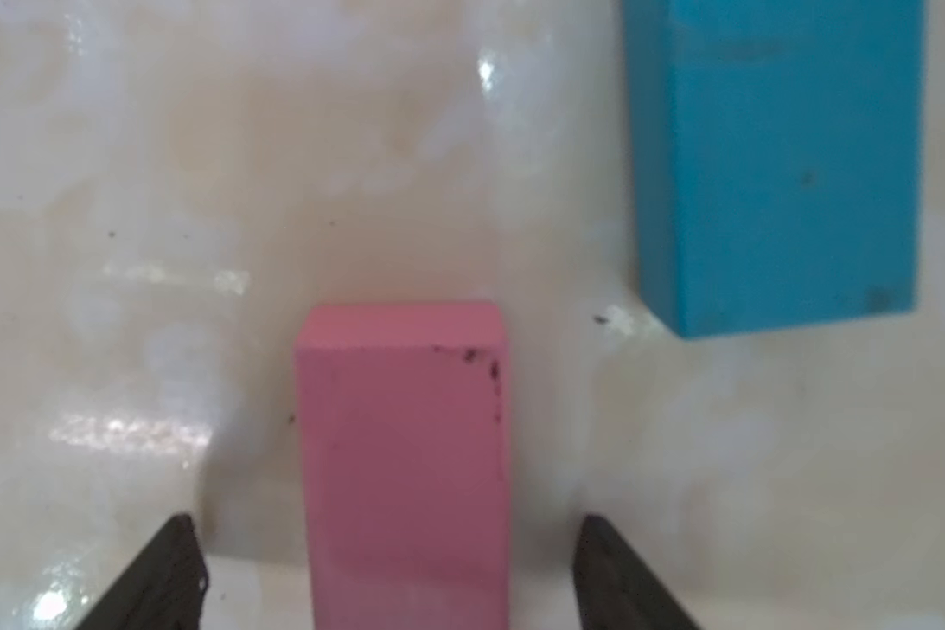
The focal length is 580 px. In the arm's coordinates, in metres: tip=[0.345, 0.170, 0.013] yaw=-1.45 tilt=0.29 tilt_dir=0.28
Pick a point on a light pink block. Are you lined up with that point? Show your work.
Light pink block: pixel (407, 520)
Where the gripper would land: (400, 564)
Error right in the image ≈ 0.001 m
Error up in the image ≈ 0.019 m
Image right, in the arm's axes = (cos(yaw), sin(yaw)) = (cos(-1.45), sin(-1.45)) = (0.121, -0.993)
Image up, in the arm's axes = (-sin(yaw), cos(yaw)) = (0.993, 0.121)
Move = error right · image right + error up · image up = 0.001 · (0.121, -0.993) + 0.019 · (0.993, 0.121) = (0.019, 0.001) m
Goal = tip + move = (0.345, 0.170) + (0.019, 0.001) = (0.364, 0.171) m
Distance to move = √(0.019² + 0.001²) = 0.019 m
Lined up (within 0.02 m)? 0.019 < 0.02, so yes
